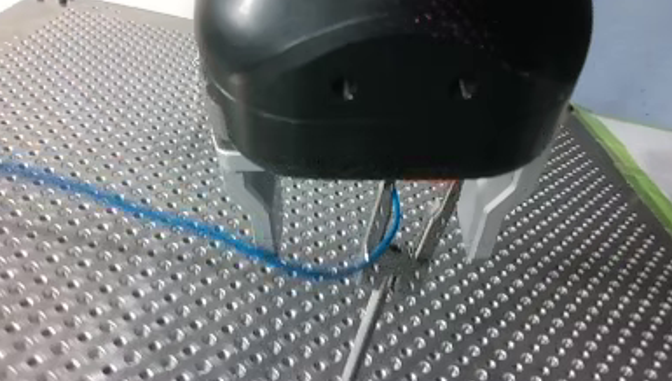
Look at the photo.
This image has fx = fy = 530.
Less than 0.55 m between the lens and the clip seen at (402,266)?
Answer: Yep
Compute the depth of point (323,221) in camera coordinates.
Answer: Approximately 0.456 m
Point (131,100) or point (110,152): which one is farther away from the camera?
Answer: Point (131,100)
So how far away from us is point (444,25) in this picture?
Answer: Approximately 0.075 m
